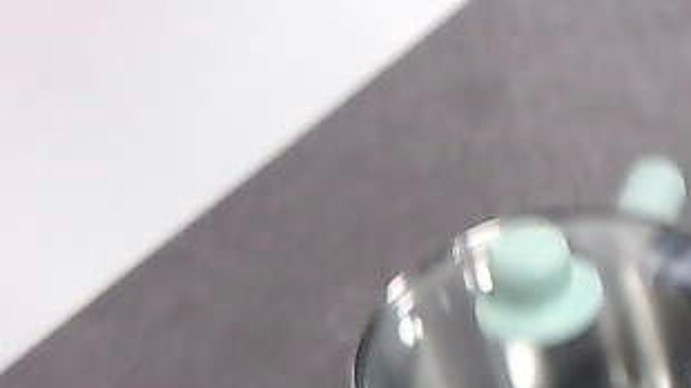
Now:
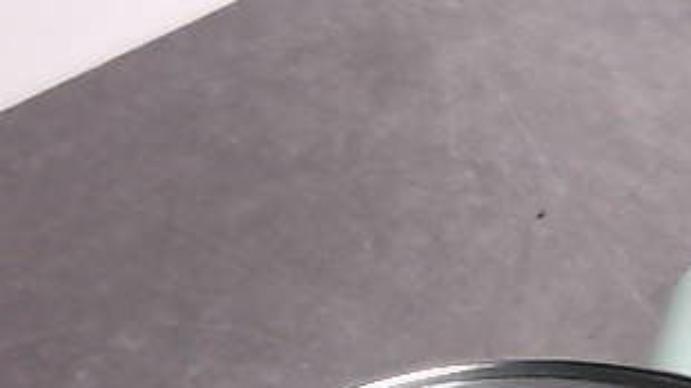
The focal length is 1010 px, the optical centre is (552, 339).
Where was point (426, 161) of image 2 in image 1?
[511, 156]
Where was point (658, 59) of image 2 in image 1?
[663, 55]
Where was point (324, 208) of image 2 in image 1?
[451, 197]
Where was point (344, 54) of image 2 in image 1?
[448, 97]
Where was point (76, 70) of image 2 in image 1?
[283, 143]
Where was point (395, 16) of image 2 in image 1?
[479, 64]
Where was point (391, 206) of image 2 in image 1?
[492, 187]
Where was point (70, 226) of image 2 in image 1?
[305, 235]
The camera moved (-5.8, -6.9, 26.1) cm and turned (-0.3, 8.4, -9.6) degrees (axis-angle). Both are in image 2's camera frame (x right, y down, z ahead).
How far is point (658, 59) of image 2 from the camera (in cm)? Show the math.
Same point in image 1: (663, 55)
Lens distortion: small
Corrected for the turn = (663, 55) rotated by (0.3, -8.4, 9.6) degrees = (561, 62)
Disparity in x = 561 - 658 = -97 px
Pixels from centre = 561 - 552 = 9 px
Depth = (focal length * move right - pixels from centre * move ahead) / disparity = (1010 * (-5.8) - 9 * 26.1) / (-97) = (-5858 - 234.9) / (-97) = -6092.9 / (-97) = 62.8 cm
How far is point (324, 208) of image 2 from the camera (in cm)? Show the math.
Same point in image 1: (451, 197)
Lens distortion: small
Corrected for the turn = (451, 197) rotated by (0.3, -8.4, 9.6) degrees = (325, 160)
Disparity in y = 160 - 208 = -48 px
Pixels from centre = 160 - 339 = -179 px
Depth = (focal length * move down - pixels from centre * move ahead) / disparity = (1010 * (-6.9) - (-179) * 26.1) / (-48) = (-6969 - (-4671.9)) / (-48) = -2297.1 / (-48) = 47.9 cm
